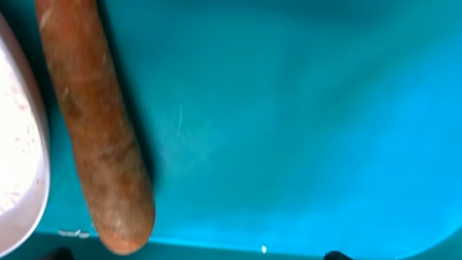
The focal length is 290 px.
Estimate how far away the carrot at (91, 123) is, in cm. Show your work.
Actual span ≈ 2.0 cm
Opposite edges: (68, 131), (126, 113)
Span in the image = √((126 − 68)² + (131 − 113)²) = 61 px
Depth = focal length × actual span ÷ span in the image = 290 × 2.0 ÷ 61 = 9.5 cm
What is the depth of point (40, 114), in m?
0.103
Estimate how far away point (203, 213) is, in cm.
15.1
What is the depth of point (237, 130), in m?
0.120
